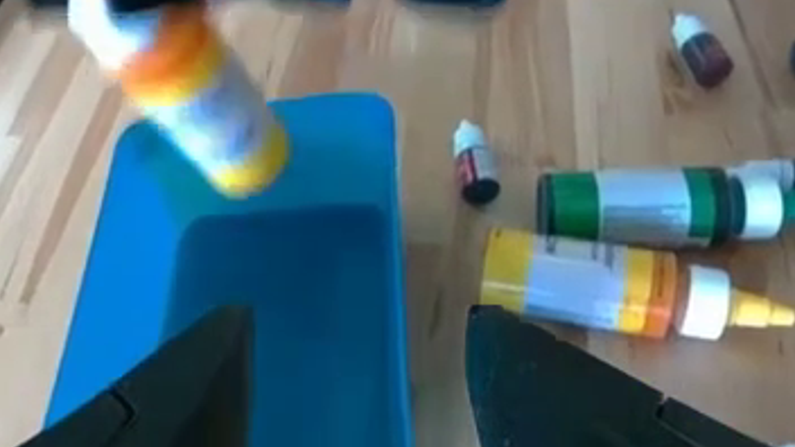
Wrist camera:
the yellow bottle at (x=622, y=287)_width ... 3.3 cm
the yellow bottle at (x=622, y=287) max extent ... 11.7 cm
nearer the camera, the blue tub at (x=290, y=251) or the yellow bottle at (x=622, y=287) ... the yellow bottle
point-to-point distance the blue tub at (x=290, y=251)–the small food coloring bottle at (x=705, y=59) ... 23.5 cm
